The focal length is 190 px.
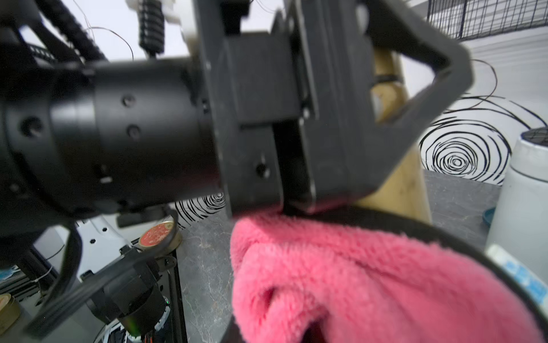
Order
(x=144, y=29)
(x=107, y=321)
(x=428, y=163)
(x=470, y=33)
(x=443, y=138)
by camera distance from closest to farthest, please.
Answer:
(x=144, y=29)
(x=107, y=321)
(x=470, y=33)
(x=443, y=138)
(x=428, y=163)

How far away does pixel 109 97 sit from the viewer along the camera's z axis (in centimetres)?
6.3

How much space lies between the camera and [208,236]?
536 millimetres

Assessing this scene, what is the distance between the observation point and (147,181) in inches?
2.71

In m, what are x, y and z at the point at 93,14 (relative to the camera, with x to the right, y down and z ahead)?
(-0.405, -0.338, 0.442)

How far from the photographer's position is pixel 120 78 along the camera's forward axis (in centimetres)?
6.6

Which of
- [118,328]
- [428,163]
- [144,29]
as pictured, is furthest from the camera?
[428,163]

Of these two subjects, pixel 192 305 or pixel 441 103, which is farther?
pixel 192 305

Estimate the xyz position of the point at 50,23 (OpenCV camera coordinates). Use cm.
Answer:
(-9.0, -5.7, 7.9)

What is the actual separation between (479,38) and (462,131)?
20.0 cm

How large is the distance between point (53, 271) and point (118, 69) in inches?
28.89

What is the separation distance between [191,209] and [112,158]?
25.34 inches

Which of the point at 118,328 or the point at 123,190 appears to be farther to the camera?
the point at 118,328

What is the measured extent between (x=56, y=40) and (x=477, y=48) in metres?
0.710

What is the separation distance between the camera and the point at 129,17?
47.3 cm

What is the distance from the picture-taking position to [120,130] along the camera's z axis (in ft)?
0.206

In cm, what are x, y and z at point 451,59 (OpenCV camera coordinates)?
(6.7, -3.8, 7.0)

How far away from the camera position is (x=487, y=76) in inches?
17.45

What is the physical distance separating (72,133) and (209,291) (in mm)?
406

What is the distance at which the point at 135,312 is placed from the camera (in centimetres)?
30.1

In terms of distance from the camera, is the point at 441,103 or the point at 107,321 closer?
the point at 441,103

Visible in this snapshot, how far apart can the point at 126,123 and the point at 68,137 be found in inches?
0.67

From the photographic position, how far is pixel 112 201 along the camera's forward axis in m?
0.070
